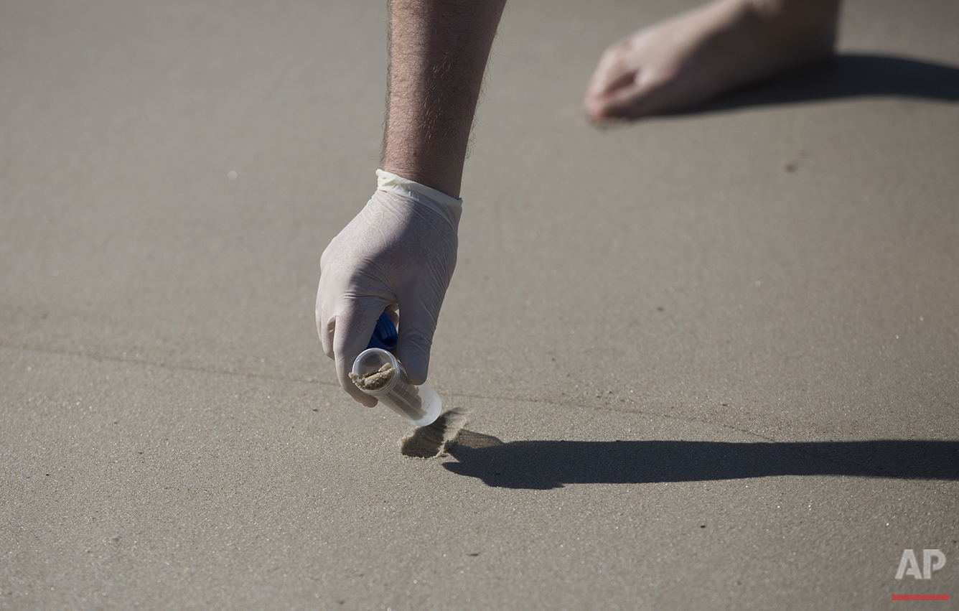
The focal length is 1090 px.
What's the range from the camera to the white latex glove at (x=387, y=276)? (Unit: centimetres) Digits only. 85.1
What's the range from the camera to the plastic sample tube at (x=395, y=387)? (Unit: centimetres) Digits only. 81.9
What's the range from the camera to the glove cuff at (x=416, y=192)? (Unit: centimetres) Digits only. 86.4
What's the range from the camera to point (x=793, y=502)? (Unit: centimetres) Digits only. 81.3
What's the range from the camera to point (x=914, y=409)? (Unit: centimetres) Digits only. 89.9
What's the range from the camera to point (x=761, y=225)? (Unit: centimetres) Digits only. 115.5
